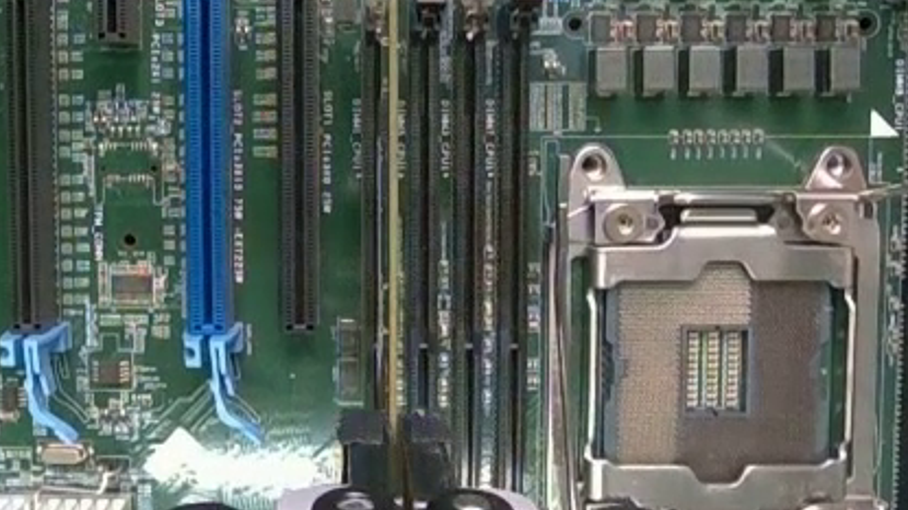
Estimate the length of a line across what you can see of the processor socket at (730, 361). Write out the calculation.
Actual size ≈ 6.8 cm
Endpoints: (587, 363), (876, 360)
Size in the image = √((876 − 587)² + (363 − 360)²) = 289 px
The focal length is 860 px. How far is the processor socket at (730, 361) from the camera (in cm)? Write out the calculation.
Distance from the camera = focal length × actual size / size in the image = 860 × 6.8 / 289 = 20.2 cm
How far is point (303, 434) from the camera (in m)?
0.20
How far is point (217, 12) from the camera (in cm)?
19.0
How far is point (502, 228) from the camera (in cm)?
19.7
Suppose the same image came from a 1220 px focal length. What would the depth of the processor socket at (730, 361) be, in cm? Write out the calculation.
Distance from the camera = focal length × actual size / size in the image = 1220 × 6.8 / 289 = 28.7 cm
